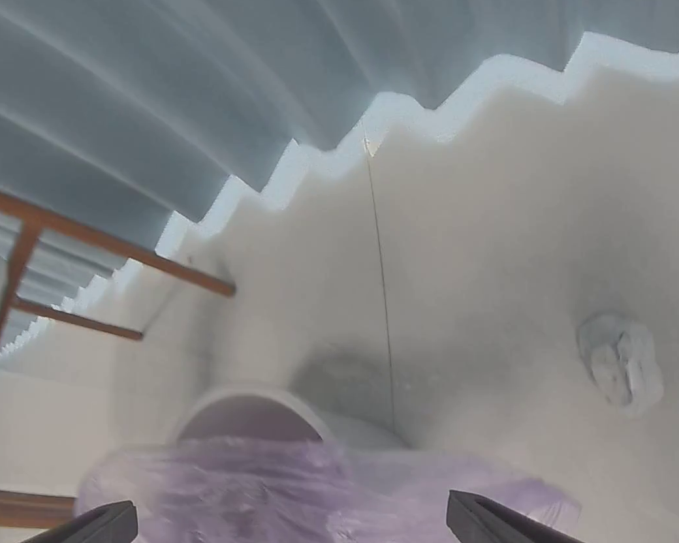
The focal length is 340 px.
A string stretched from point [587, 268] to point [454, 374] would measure 21.7 cm.
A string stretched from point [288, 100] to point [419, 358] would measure 43.9 cm.
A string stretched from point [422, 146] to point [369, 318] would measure 31.1 cm.
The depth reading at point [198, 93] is 54.1 cm.
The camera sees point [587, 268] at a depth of 38.5 cm.
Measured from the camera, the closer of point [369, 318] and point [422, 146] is point [369, 318].
